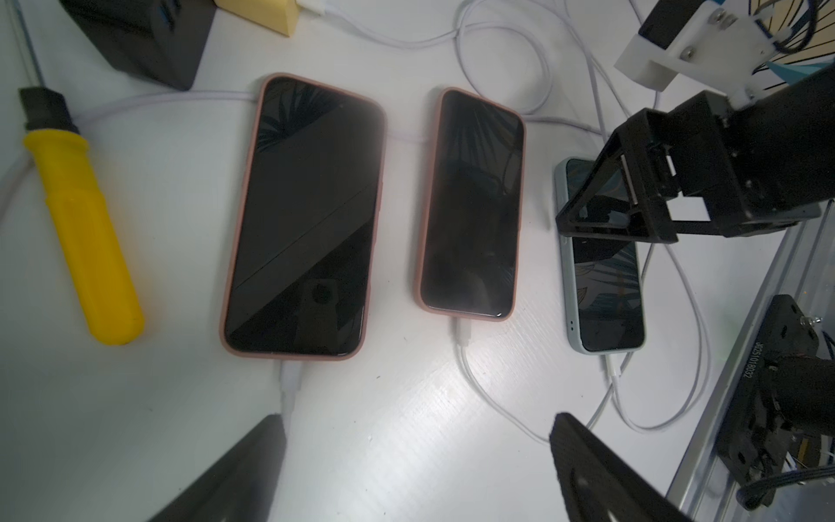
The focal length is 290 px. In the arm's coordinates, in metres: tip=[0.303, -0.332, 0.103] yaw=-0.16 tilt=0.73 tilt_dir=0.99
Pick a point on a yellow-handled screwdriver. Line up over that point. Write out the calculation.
Yellow-handled screwdriver: at (81, 217)
Going straight down, the gripper lands at: (367, 375)
Error right in the picture ≈ -0.131 m
Error up in the picture ≈ 0.073 m
Picture right, in the arm's axes = (cos(yaw), sin(yaw)) = (cos(-0.16), sin(-0.16)) = (0.987, -0.159)
Picture up, in the arm's axes = (-sin(yaw), cos(yaw)) = (0.159, 0.987)
Move = error right × picture right + error up × picture up = -0.131 × (0.987, -0.159) + 0.073 × (0.159, 0.987) = (-0.118, 0.093) m
New position = tip + move = (0.303, -0.332) + (-0.118, 0.093) = (0.185, -0.239) m
Distance to move = √((-0.118)² + 0.093²) = 0.150 m
Lined up before the move (within 0.02 m)? 0.150 ≥ 0.02, so no
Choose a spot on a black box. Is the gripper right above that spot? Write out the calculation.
Black box: at (148, 36)
Going straight down, the gripper lands at: (367, 375)
Error right in the picture ≈ -0.107 m
Error up in the picture ≈ 0.145 m
Picture right, in the arm's axes = (cos(yaw), sin(yaw)) = (cos(-0.16), sin(-0.16)) = (0.987, -0.159)
Picture up, in the arm's axes = (-sin(yaw), cos(yaw)) = (0.159, 0.987)
Move = error right × picture right + error up × picture up = -0.107 × (0.987, -0.159) + 0.145 × (0.159, 0.987) = (-0.083, 0.160) m
New position = tip + move = (0.303, -0.332) + (-0.083, 0.160) = (0.220, -0.172) m
Distance to move = √((-0.083)² + 0.160²) = 0.180 m
Lined up (within 0.02 m)? 0.180 ≥ 0.02, so no
